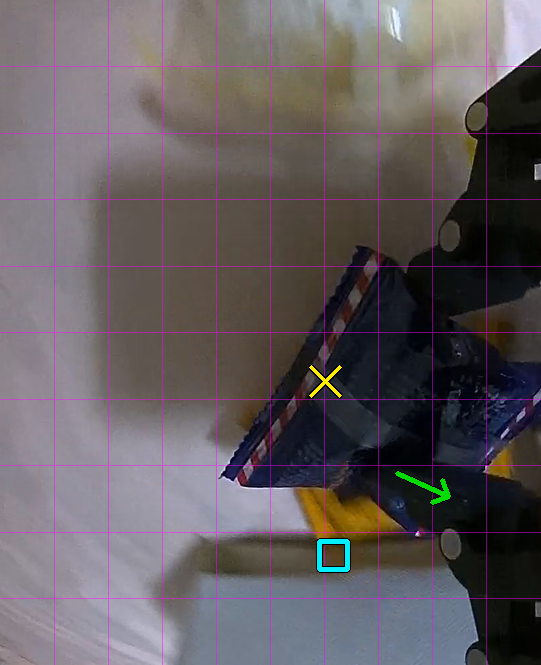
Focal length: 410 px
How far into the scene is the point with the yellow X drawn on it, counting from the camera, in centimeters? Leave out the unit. 9.6
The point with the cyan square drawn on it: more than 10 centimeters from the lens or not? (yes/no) Yes
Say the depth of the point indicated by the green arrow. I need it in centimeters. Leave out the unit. 7.5
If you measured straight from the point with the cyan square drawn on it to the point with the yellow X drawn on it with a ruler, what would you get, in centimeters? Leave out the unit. 11.3
